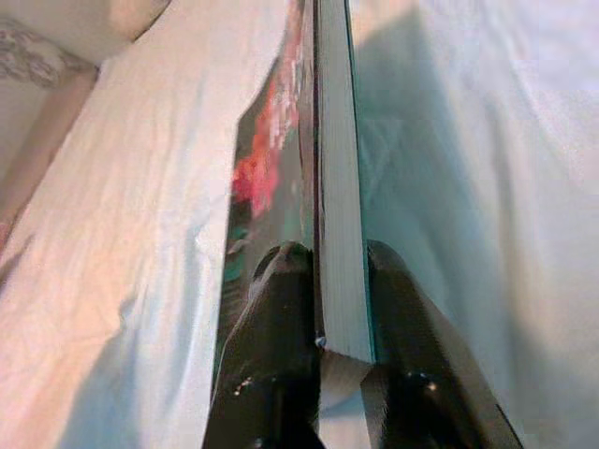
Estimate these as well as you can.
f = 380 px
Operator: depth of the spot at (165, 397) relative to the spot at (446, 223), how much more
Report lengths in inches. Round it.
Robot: 2
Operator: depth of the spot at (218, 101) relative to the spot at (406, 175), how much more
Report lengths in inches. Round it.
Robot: 8
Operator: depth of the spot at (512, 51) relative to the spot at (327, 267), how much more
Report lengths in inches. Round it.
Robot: 3
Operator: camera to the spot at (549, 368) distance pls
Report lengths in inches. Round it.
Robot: 4
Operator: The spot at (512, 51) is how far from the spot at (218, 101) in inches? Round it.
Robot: 11
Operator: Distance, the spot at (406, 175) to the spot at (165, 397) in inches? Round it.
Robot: 7
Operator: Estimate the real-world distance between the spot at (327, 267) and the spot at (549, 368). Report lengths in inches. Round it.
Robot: 3
